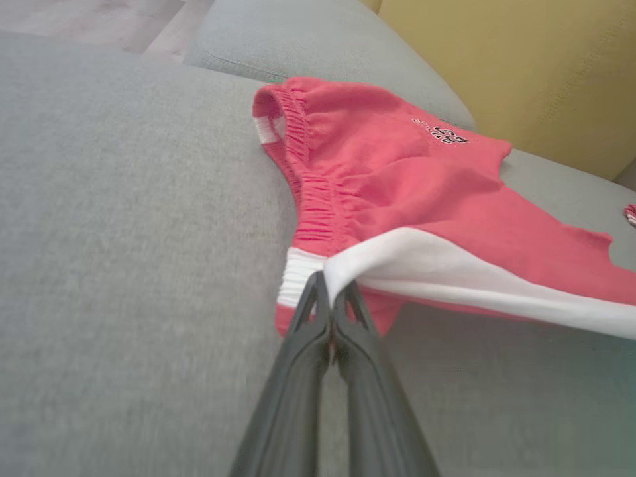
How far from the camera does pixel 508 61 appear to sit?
644 mm

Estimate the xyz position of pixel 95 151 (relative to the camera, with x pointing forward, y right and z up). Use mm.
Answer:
(197, -133, 52)

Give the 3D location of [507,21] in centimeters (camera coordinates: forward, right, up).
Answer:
(66.3, 39.6, 45.6)

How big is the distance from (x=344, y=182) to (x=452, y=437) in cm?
14.8

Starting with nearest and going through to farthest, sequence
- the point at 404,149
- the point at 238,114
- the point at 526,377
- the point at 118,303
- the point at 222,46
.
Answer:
the point at 118,303, the point at 526,377, the point at 404,149, the point at 238,114, the point at 222,46

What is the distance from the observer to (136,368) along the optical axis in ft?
0.402

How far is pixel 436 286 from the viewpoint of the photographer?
0.378ft

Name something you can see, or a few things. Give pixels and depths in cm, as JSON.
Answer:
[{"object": "gathered elastic waistband", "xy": [303, 191], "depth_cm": 18.5}]

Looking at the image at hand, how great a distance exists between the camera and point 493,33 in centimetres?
69.6

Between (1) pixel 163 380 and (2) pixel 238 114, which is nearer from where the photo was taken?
(1) pixel 163 380

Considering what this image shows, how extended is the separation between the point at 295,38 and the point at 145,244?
0.547m

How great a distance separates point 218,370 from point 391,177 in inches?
5.87

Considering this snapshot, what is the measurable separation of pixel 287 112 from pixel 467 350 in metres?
0.180

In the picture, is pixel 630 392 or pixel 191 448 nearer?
pixel 191 448

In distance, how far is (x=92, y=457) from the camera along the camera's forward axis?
102 mm

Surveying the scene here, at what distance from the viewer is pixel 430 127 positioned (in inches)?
13.28

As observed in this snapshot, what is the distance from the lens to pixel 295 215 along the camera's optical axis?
199mm

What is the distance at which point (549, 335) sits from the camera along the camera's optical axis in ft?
0.617
